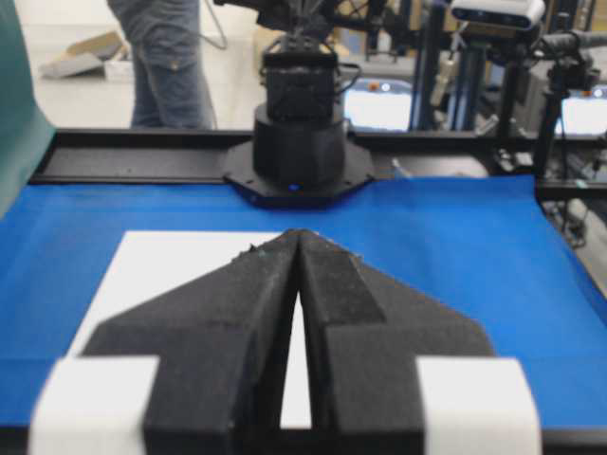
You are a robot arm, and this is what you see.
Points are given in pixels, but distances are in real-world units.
distance between pixel (574,84) and pixel (159,318) - 31 inches
depth reading for pixel (159,318) - 3 inches
point-to-point distance pixel (171,75)–pixel (26,107) - 34 inches
3D distance between pixel (392,252) and pixel (110,73) - 117 inches
sensor-to-pixel (392,252) distance - 24 inches
camera depth of pixel (110,73) - 128 inches
pixel (26,107) depth - 29 inches
which farther pixel (171,75) vs pixel (574,84) - pixel (171,75)
